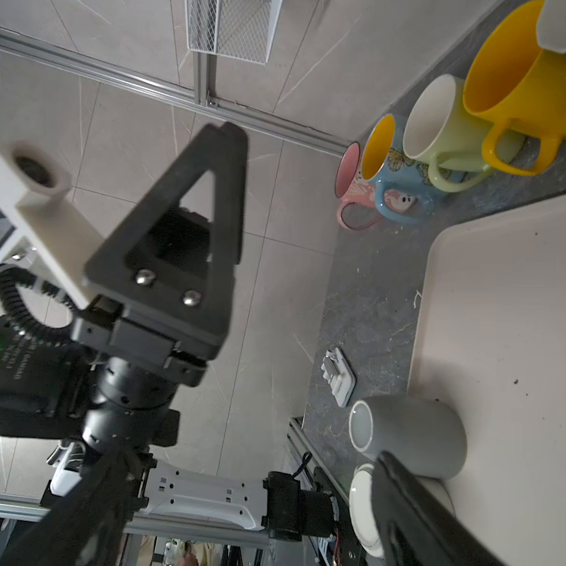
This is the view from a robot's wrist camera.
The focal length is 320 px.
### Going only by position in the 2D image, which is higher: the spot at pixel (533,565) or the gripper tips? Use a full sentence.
In the 2D image, the gripper tips appear higher than the spot at pixel (533,565).

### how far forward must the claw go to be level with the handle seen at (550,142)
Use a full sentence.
The fingertips would come level with the handle seen at (550,142) after a forward move of 25.2 cm.

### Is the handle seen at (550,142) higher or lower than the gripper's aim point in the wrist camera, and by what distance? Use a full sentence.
From the hand camera's perspective, the handle seen at (550,142) is offset from the gripper centerline by 6.4 cm up.

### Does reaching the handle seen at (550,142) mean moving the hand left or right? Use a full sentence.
The side of the gripper that the handle seen at (550,142) is on is the right.

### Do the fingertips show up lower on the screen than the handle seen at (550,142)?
Yes.

